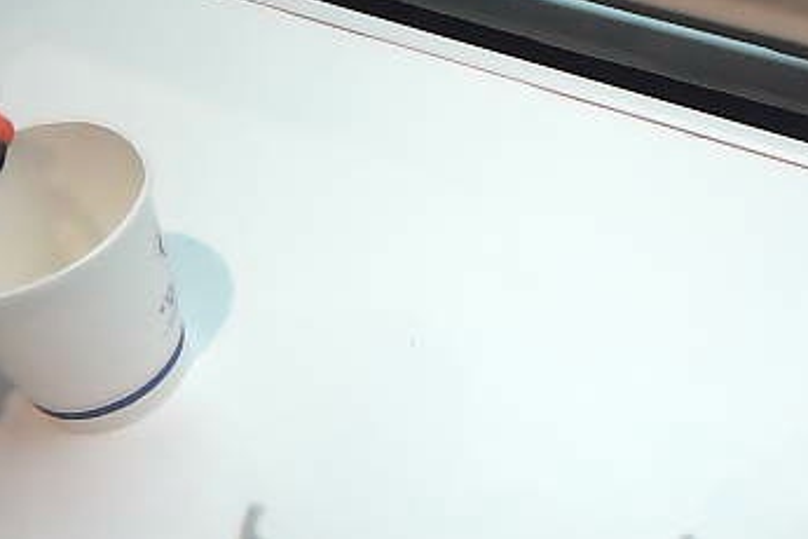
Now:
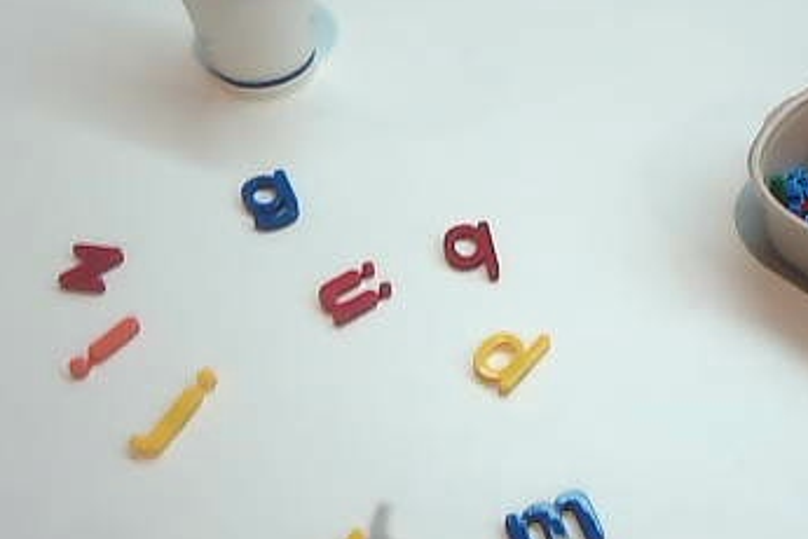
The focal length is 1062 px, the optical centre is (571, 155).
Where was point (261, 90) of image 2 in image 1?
[89, 420]
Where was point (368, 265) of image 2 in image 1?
out of view
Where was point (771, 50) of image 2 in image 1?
out of view
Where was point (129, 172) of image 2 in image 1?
out of view
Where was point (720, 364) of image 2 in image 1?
out of view
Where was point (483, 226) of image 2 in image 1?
out of view
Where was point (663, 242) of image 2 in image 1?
out of view
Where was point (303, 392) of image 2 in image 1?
out of view
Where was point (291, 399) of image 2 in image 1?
out of view
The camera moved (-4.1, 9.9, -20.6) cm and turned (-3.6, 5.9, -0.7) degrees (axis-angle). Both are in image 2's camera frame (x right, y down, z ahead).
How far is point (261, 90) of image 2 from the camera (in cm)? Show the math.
In image 1: (89, 420)
Lens distortion: small
With the camera's turn undone = (89, 420) rotated by (3.6, -5.9, 0.7) degrees = (-45, 356)
Shift in x = -45 - 261 = -306 px
Pixels from centre = -45 - 571 = -616 px
Depth = (focal length * move right - pixels from centre * move ahead) / shift = (1062 * (-4.1) - (-616) * (-20.6)) / (-306) = (-4354.2 - 12689.6) / (-306) = -17043.8 / (-306) = 55.7 cm
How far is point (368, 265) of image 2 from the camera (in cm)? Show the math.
In image 1: out of view, so can't triangulate
Estimated depth: about 47.8 cm
